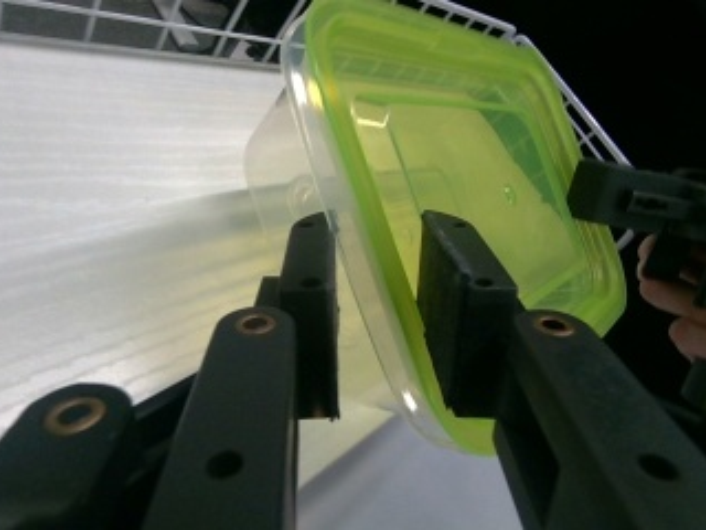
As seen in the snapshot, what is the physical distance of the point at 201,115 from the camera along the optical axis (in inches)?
17.65

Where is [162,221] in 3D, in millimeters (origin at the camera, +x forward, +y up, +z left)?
(369, 33, 148)

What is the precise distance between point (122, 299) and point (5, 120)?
0.498 ft

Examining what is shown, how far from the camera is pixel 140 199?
14.42 inches

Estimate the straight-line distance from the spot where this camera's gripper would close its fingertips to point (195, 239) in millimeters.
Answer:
301

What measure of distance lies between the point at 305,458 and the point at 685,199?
284 mm

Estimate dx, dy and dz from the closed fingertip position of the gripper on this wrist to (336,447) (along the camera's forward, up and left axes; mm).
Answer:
(262, -145, 16)

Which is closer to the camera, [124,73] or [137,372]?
[137,372]

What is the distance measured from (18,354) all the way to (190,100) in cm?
27.6

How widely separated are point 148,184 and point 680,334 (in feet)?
1.223

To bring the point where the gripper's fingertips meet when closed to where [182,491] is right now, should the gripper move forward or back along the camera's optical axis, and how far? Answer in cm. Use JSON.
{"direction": "back", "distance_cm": 6.4}

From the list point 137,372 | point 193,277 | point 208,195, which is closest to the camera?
point 137,372

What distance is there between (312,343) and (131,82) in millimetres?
420

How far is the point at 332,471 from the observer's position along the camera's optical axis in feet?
1.175

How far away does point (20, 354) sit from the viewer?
26.9 centimetres

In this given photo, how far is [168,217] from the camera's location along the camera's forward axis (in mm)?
374

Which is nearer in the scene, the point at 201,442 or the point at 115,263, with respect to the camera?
the point at 201,442

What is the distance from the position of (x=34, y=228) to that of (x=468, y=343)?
32.4 cm

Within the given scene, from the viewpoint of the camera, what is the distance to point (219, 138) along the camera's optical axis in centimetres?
44.8

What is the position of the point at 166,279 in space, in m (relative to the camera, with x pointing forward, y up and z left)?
(0.348, -0.010, 0.136)

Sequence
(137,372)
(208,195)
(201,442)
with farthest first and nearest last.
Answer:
(208,195), (137,372), (201,442)

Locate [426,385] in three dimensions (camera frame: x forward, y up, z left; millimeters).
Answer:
(106, -26, -16)

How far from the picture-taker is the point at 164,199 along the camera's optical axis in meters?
0.380

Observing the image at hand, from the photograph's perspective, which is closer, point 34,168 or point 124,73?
point 34,168

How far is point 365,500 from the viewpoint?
1.187ft

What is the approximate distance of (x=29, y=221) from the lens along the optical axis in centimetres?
30.8

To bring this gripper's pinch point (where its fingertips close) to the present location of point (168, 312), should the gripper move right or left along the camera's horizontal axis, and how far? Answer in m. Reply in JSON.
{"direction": "left", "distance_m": 0.133}
